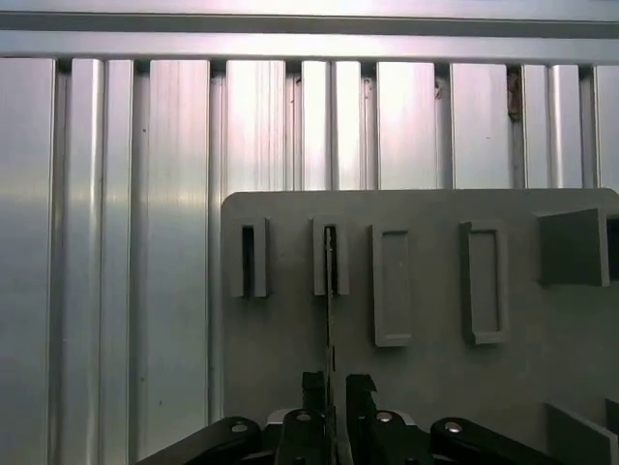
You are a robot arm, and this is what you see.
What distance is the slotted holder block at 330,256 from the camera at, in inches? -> 6.7 in.
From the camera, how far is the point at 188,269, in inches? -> The point at 188,269 sits about 7.7 in away.
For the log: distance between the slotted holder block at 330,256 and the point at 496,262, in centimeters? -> approx 8.2 cm
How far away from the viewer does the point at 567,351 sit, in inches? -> Looks like 7.5 in.
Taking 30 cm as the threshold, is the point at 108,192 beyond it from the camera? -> Nope.
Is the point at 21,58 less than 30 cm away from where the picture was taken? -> Yep.
